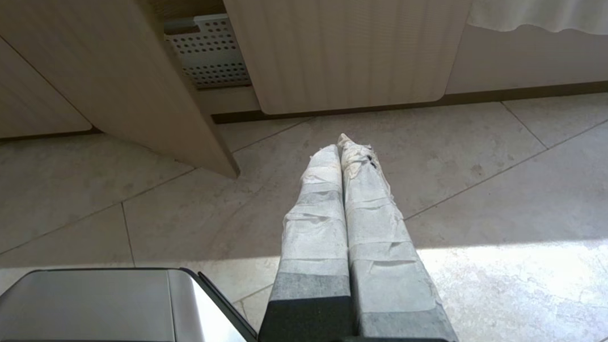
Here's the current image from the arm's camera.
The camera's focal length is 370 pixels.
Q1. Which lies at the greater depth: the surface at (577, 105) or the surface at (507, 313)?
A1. surface at (577, 105)

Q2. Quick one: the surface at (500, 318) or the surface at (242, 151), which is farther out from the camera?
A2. surface at (242, 151)

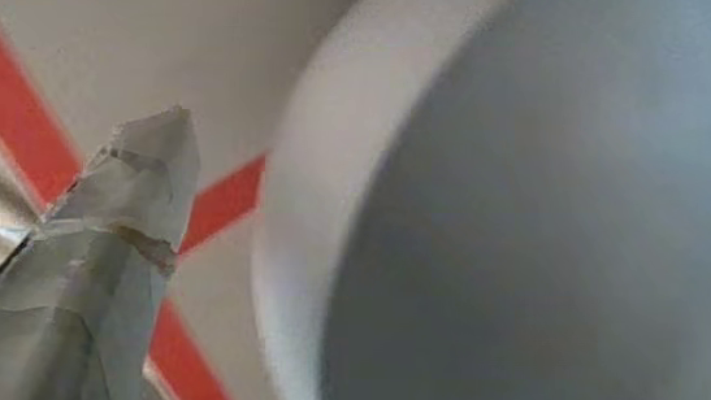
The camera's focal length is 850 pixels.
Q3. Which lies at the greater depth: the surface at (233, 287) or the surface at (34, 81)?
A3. surface at (233, 287)

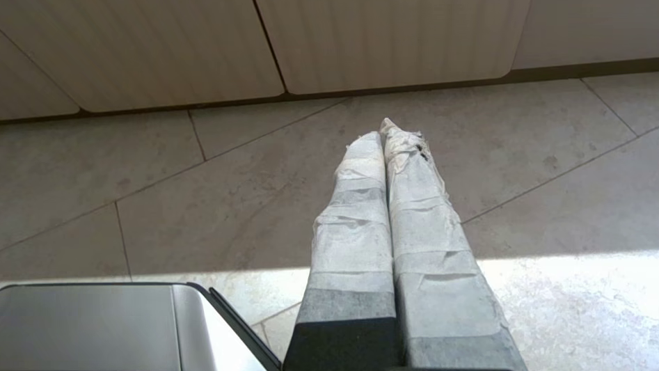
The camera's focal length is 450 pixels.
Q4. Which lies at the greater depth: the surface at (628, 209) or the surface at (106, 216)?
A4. surface at (106, 216)

